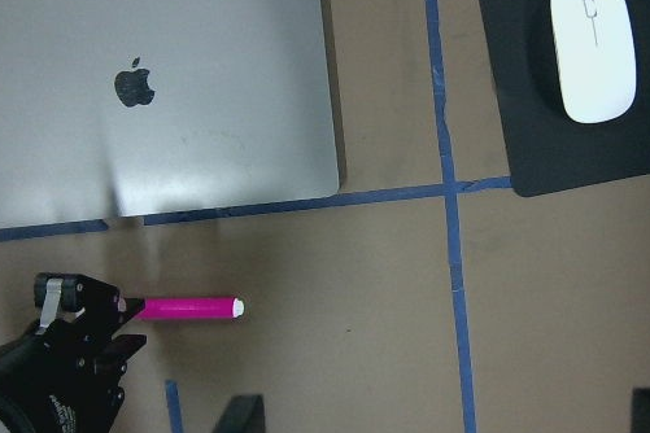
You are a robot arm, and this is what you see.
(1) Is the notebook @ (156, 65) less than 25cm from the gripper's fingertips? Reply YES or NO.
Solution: NO
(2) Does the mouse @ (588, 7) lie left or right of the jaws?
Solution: right
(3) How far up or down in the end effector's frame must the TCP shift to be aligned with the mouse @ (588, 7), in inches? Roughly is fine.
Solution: up by 6
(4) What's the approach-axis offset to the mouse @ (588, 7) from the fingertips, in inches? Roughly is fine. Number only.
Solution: 12
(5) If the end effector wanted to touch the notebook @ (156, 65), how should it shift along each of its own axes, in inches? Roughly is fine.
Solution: left by 8; up by 5; forward by 13
